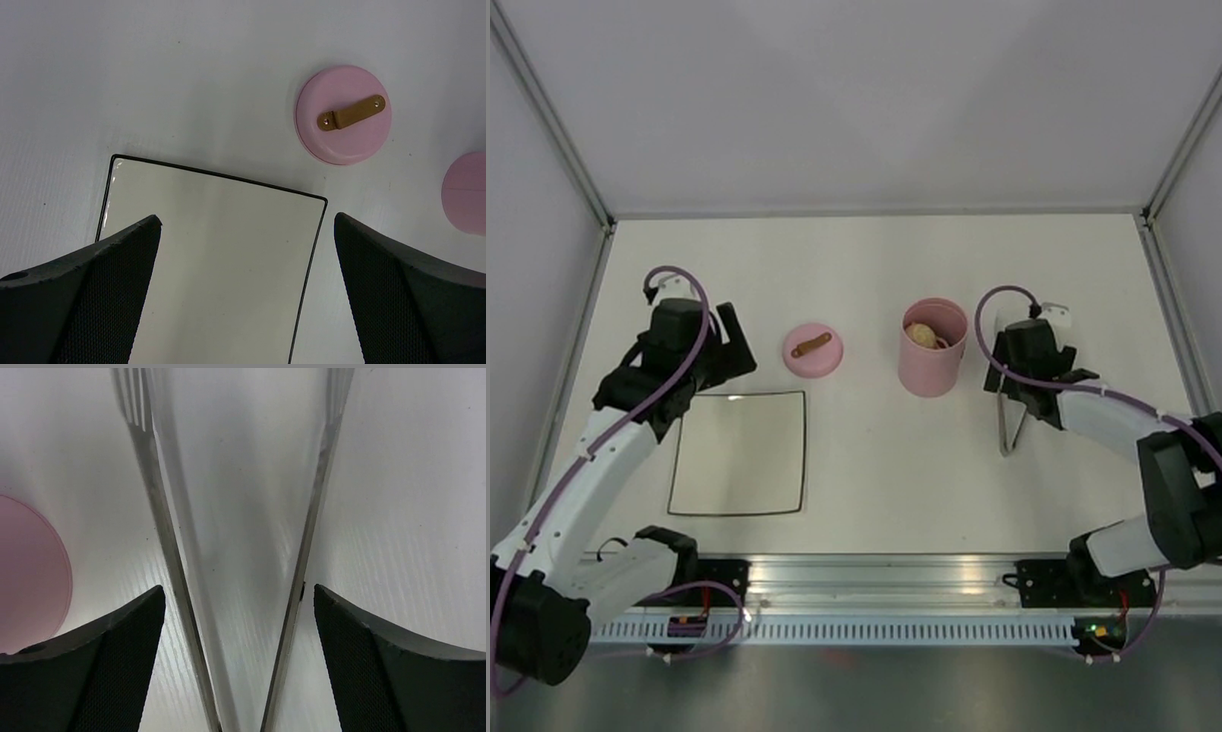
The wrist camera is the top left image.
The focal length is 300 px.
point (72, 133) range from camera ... 27.9 centimeters
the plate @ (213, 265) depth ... 30.3 centimeters
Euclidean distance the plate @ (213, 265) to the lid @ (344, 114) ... 20.4 centimeters
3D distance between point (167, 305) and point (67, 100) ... 21.9 centimeters
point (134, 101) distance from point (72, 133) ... 6.6 centimeters
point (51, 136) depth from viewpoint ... 27.6 centimeters
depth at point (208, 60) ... 30.4 centimeters
